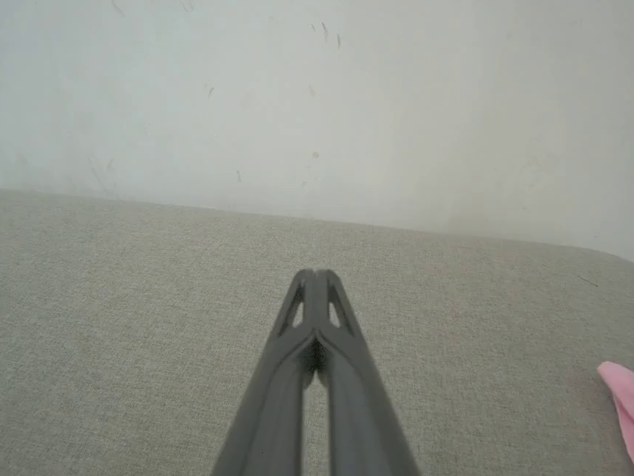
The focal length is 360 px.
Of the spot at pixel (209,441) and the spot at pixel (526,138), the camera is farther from the spot at pixel (526,138).
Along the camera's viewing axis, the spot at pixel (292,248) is 38.6 cm out.
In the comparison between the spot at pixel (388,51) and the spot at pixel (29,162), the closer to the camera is the spot at pixel (388,51).
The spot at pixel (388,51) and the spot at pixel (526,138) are 21.6 cm apart.
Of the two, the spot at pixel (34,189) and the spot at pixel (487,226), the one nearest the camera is the spot at pixel (487,226).
